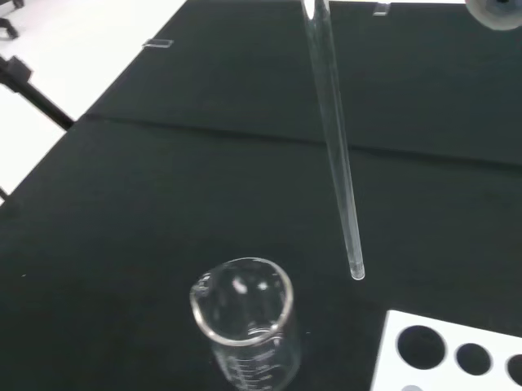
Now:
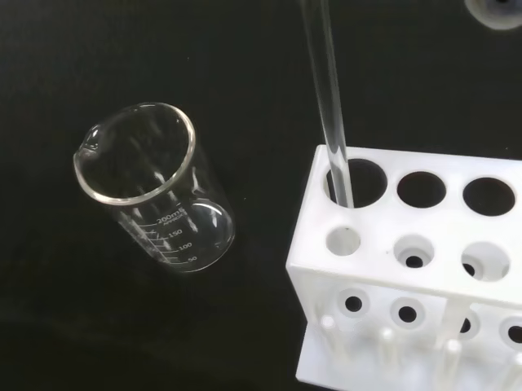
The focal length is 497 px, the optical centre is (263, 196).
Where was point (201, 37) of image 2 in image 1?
[269, 182]
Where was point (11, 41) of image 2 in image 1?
[104, 166]
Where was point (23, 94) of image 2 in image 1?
[114, 215]
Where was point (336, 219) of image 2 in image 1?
[407, 377]
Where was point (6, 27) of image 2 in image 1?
[100, 153]
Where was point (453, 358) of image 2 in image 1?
out of view
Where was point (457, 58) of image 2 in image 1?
[488, 228]
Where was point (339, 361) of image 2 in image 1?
out of view
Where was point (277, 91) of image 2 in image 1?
[335, 238]
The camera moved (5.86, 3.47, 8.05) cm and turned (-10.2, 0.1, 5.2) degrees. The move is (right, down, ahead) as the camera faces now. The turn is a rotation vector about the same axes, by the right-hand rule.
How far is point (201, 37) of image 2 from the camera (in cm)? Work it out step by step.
In image 1: (269, 182)
Lens distortion: small
With the camera's turn undone = (269, 182) rotated by (10.2, -0.1, -5.2) degrees = (263, 92)
Shift in x = 263 - 201 = 62 px
Pixels from centre = 263 - 263 = 0 px
Depth = (focal length × move right - pixels from centre × move ahead) / shift = (497 × 5.86 - 0 × 8.05) / 62 = (2912.42 - 0) / 62 = 2912.42 / 62 = 47.0 cm
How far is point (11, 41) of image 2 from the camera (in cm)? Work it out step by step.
In image 1: (104, 166)
Lens distortion: small
With the camera's turn undone = (104, 166) rotated by (10.2, -0.1, -5.2) degrees = (93, 91)
Shift in x = 93 - 11 = 82 px
Pixels from centre = 93 - 263 = -170 px
Depth = (focal length × move right - pixels from centre × move ahead) / shift = (497 × 5.86 - (-170) × 8.05) / 82 = (2912.42 - (-1368.5)) / 82 = 4280.92 / 82 = 52.2 cm
